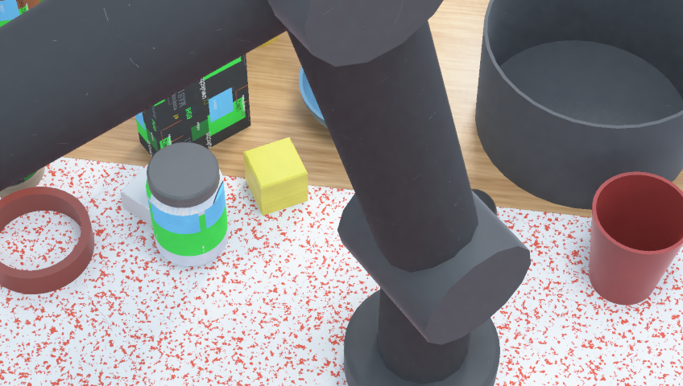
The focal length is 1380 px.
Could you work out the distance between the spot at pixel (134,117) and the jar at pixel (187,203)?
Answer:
19.3 centimetres.
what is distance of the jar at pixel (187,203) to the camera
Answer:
106.8 centimetres.
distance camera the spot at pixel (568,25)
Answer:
127.1 centimetres.
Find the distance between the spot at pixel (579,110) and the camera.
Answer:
123.8 centimetres.
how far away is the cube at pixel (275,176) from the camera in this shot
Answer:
114.5 centimetres.
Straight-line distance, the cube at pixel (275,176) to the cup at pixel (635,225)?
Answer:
29.8 centimetres.
